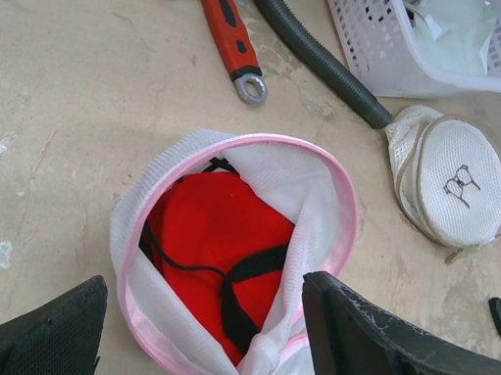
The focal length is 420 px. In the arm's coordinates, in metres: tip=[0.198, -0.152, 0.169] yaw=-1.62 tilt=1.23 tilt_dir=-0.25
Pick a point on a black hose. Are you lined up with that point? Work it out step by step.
Black hose: at (309, 50)
Where the gripper would land if lowered straight down: (131, 308)
Error right in the image ≈ 0.183 m
Error up in the image ≈ 0.286 m
Image right, in the arm's axes = (cos(yaw), sin(yaw)) = (cos(-1.62), sin(-1.62)) = (-0.049, -0.999)
Image up, in the arm's axes = (-sin(yaw), cos(yaw)) = (0.999, -0.049)
Move = error right × image right + error up × image up = 0.183 × (-0.049, -0.999) + 0.286 × (0.999, -0.049) = (0.277, -0.197) m
Target = tip + move = (0.198, -0.152) + (0.277, -0.197) = (0.475, -0.349) m
Length of the move = √(0.277² + (-0.197)²) = 0.340 m
Lined up (within 0.02 m)? 0.340 ≥ 0.02, so no
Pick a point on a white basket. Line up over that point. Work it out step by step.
White basket: at (390, 65)
Where the gripper would land if lowered straight down: (131, 308)
Error right in the image ≈ 0.247 m
Error up in the image ≈ 0.258 m
Image right, in the arm's axes = (cos(yaw), sin(yaw)) = (cos(-1.62), sin(-1.62)) = (-0.049, -0.999)
Image up, in the arm's axes = (-sin(yaw), cos(yaw)) = (0.999, -0.049)
Move = error right × image right + error up × image up = 0.247 × (-0.049, -0.999) + 0.258 × (0.999, -0.049) = (0.246, -0.259) m
Target = tip + move = (0.198, -0.152) + (0.246, -0.259) = (0.444, -0.411) m
Length of the move = √(0.246² + (-0.259)²) = 0.357 m
Already lined up (within 0.02 m)? 0.357 ≥ 0.02, so no
